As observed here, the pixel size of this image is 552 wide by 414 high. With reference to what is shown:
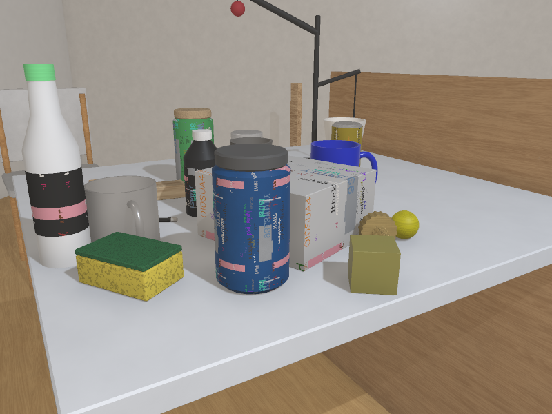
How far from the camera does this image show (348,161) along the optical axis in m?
0.692

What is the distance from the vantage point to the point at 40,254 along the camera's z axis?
544 mm

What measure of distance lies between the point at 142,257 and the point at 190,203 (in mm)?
247

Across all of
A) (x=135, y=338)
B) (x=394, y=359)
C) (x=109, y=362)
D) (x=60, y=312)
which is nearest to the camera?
(x=109, y=362)

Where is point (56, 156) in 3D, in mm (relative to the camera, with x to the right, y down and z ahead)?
(-244, -55, 504)

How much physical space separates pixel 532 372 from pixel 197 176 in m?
0.795

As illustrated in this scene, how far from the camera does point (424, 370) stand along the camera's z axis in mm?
1188

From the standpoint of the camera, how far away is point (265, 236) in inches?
18.07

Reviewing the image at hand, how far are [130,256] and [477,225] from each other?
50.2 centimetres

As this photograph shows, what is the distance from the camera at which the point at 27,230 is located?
26.00 inches

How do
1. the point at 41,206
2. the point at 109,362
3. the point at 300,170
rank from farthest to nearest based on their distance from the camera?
1. the point at 300,170
2. the point at 41,206
3. the point at 109,362

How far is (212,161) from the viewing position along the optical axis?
0.694 metres

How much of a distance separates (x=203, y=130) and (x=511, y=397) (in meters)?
0.855

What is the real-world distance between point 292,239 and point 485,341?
2.311ft

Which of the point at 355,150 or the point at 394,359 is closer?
the point at 355,150

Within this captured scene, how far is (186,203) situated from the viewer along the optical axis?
725mm

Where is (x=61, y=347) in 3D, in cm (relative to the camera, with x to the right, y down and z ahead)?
(-18.4, 12.1, 39.2)

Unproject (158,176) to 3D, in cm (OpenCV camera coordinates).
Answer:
(-25.1, -6.5, 97.0)

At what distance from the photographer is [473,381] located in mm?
1055

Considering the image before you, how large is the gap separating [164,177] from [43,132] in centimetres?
46.0

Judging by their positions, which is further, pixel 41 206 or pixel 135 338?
pixel 41 206

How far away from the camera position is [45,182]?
0.508 meters

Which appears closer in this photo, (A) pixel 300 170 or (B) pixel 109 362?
(B) pixel 109 362
